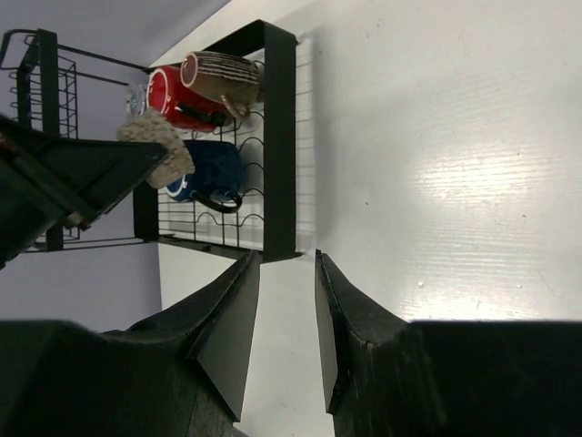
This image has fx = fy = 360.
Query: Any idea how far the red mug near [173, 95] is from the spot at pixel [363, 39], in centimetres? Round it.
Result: about 26 centimetres
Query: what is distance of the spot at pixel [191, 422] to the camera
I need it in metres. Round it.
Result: about 0.07 metres
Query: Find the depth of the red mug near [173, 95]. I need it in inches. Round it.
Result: about 19 inches
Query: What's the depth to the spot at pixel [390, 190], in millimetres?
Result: about 371 millimetres
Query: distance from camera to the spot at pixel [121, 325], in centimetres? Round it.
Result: about 76 centimetres
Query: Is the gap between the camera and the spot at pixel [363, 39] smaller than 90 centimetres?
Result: yes
